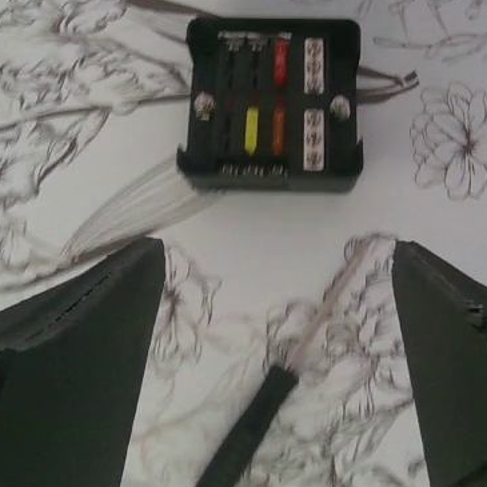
What about the fuse box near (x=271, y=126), within 11 in of the jaw tips? (yes/no)

Yes

